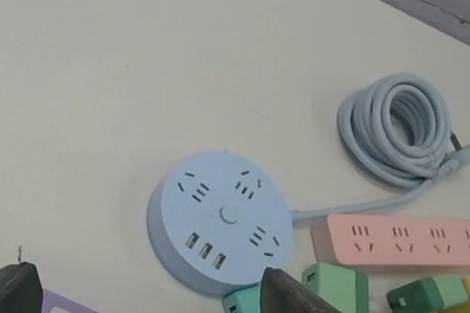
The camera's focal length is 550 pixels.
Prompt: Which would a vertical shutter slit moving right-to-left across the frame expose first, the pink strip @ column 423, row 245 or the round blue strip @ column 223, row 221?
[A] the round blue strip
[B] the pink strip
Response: B

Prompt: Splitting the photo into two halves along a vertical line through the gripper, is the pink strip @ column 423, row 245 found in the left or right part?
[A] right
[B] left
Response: A

